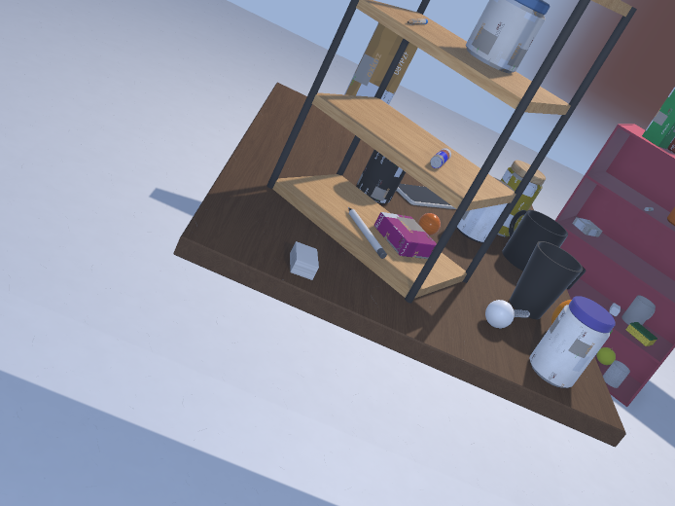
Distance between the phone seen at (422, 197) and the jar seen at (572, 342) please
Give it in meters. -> approximately 0.52 meters
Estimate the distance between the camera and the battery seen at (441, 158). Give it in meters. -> approximately 1.10 meters
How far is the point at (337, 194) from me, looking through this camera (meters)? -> approximately 1.29 meters
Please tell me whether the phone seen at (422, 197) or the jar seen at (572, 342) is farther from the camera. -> the phone
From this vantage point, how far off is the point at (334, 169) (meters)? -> approximately 1.42 meters
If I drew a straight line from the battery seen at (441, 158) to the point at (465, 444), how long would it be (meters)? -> approximately 1.26 meters
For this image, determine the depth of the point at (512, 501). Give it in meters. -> approximately 2.02 meters
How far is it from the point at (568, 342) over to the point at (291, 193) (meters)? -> approximately 0.48 meters
